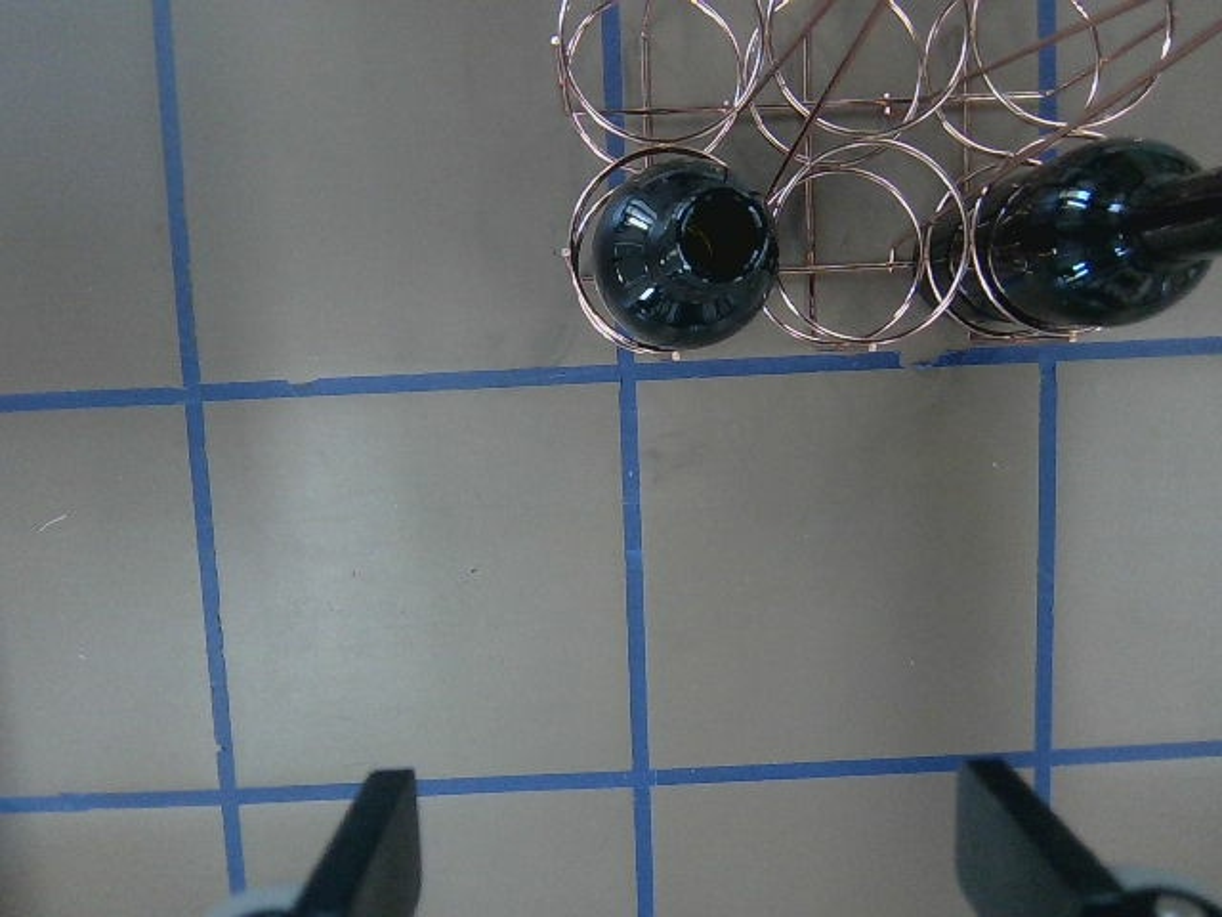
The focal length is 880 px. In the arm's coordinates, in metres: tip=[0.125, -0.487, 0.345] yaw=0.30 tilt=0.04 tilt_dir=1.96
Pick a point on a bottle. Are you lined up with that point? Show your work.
Bottle: at (684, 239)
Spot straight below the gripper: (641, 528)
Error right in the picture ≈ 0.007 m
Error up in the picture ≈ 0.114 m
Picture right, in the arm's axes = (cos(yaw), sin(yaw)) = (cos(0.30), sin(0.30)) = (0.955, 0.296)
Picture up, in the arm's axes = (-sin(yaw), cos(yaw)) = (-0.296, 0.955)
Move = error right × picture right + error up × picture up = 0.007 × (0.955, 0.296) + 0.114 × (-0.296, 0.955) = (-0.027, 0.111) m
New position = tip + move = (0.125, -0.487) + (-0.027, 0.111) = (0.098, -0.376) m
Distance to move = √((-0.027)² + 0.111²) = 0.114 m
Lined up (within 0.02 m)? 0.114 ≥ 0.02, so no
